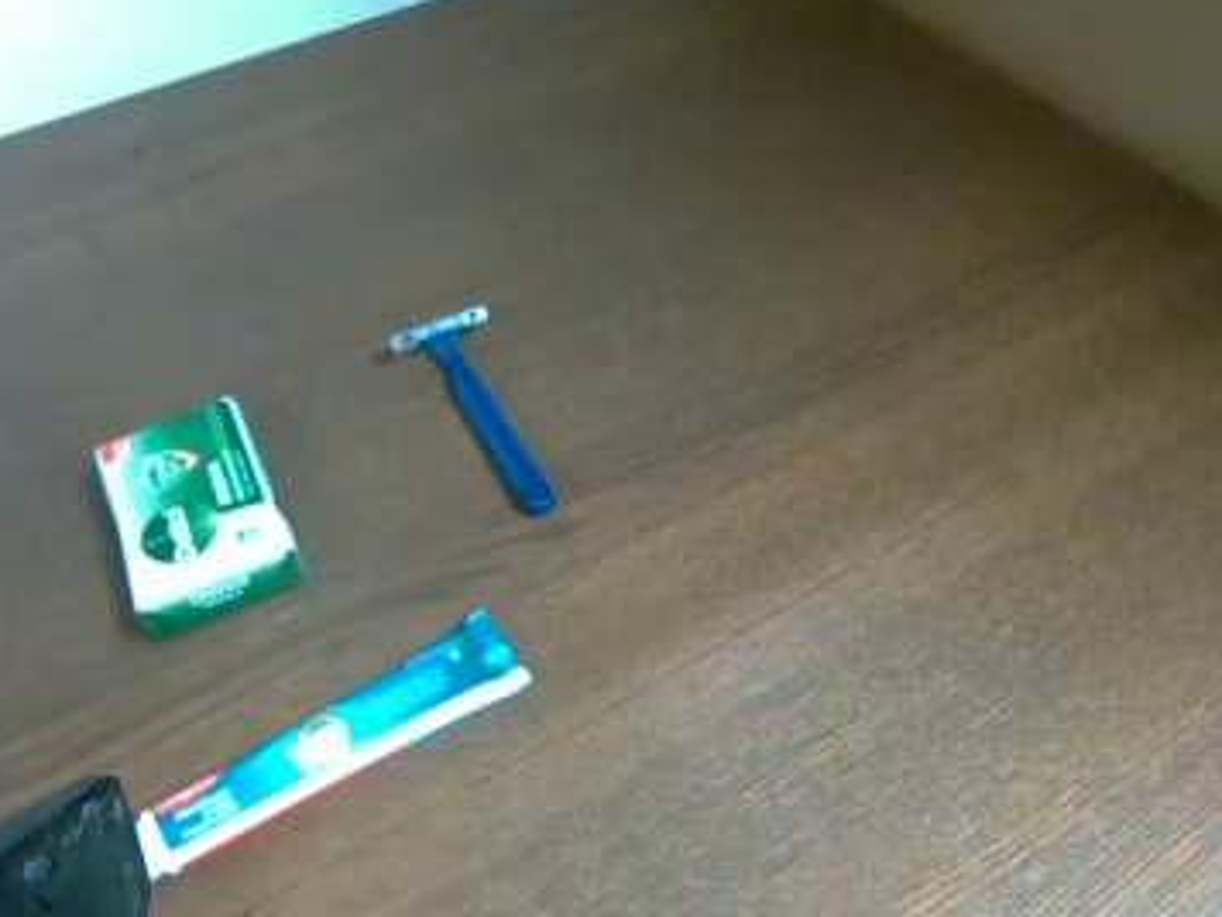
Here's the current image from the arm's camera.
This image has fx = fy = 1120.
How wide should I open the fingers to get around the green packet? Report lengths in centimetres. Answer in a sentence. The real-world width of the green packet is close to 5 centimetres.
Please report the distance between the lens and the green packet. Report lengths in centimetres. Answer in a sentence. In camera coordinates, the green packet has a depth of 40 centimetres.
